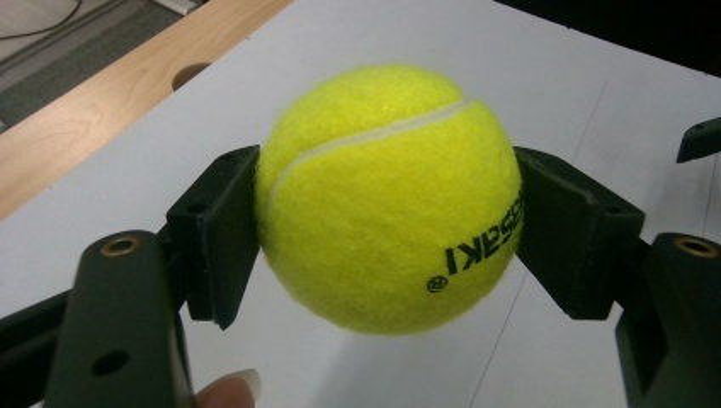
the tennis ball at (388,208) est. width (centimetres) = 7
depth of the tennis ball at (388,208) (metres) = 0.08
